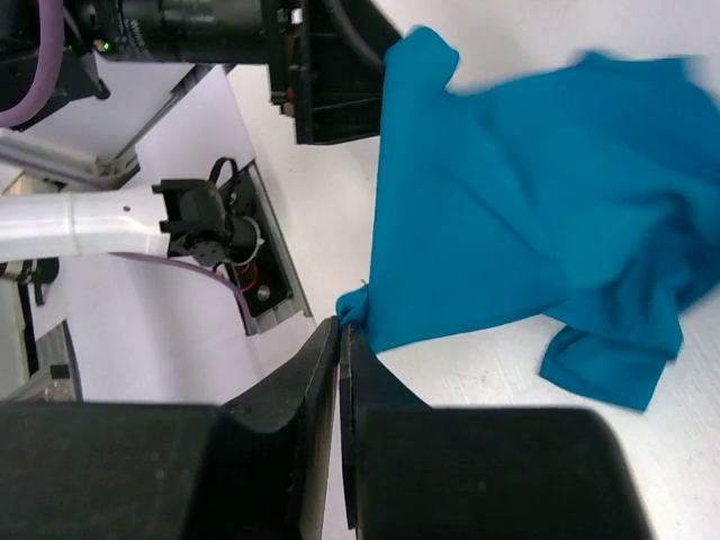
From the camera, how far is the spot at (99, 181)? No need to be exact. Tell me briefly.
Seen from the camera, the spot at (99, 181) lies at a depth of 29 inches.
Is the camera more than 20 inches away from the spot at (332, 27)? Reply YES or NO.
NO
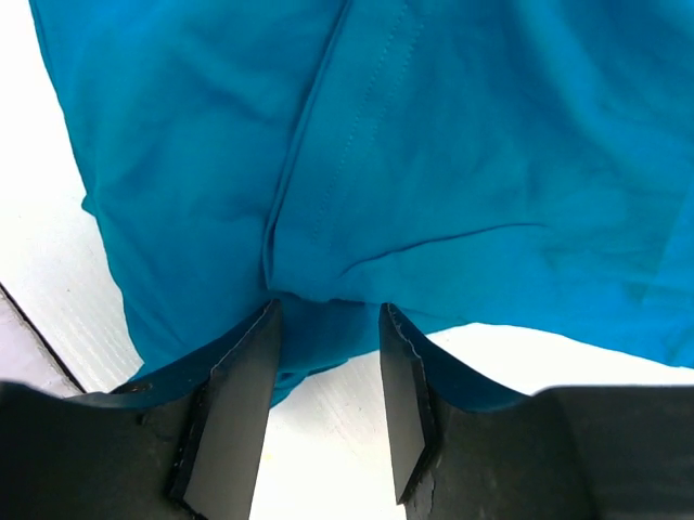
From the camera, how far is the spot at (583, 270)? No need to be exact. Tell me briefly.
Seen from the camera, the spot at (583, 270) lies at a depth of 6 inches.
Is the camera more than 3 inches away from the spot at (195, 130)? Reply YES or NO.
YES
